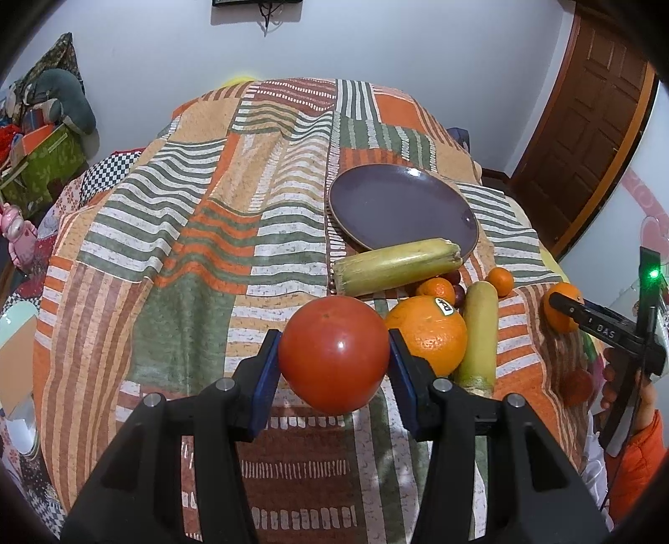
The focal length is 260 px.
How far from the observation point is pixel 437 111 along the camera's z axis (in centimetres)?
135.3

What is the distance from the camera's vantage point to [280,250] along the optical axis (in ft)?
0.872

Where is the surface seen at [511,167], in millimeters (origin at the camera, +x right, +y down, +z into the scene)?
(1621, -945, 1823)

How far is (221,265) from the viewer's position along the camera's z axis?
24.3cm

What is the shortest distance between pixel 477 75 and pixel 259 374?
194.9 cm

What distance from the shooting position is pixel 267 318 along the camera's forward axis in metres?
0.214

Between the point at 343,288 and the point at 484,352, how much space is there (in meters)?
0.135

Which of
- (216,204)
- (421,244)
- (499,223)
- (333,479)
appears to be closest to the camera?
(333,479)

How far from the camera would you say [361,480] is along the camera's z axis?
129mm

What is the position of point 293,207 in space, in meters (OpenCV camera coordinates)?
(-0.050, -0.073, 0.293)

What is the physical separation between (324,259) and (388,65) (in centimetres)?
140.9

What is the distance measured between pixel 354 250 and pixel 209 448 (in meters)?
0.249

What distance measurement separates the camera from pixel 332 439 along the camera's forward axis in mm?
148

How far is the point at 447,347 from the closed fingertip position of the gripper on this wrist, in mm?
90

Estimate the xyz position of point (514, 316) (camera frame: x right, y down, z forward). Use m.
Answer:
(0.204, 0.053, 0.237)

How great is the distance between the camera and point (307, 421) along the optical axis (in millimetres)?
155

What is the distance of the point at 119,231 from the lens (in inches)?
8.51

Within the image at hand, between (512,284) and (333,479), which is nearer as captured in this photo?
(333,479)

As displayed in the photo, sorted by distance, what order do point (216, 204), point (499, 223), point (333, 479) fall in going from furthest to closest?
point (499, 223)
point (216, 204)
point (333, 479)

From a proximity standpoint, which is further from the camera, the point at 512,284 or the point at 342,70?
the point at 342,70

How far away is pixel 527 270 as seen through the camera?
12.10 inches

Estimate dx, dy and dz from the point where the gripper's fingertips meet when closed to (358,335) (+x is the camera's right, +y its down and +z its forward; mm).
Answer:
(9, -10, -37)

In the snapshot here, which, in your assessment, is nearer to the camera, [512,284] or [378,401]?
[378,401]

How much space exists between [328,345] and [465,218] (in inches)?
12.36

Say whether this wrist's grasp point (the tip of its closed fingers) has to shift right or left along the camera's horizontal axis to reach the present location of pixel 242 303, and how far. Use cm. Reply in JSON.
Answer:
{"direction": "left", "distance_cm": 8.4}

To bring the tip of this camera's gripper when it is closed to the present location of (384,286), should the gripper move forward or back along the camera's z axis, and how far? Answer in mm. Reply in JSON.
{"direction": "forward", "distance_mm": 97}

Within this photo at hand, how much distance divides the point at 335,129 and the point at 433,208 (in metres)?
0.252
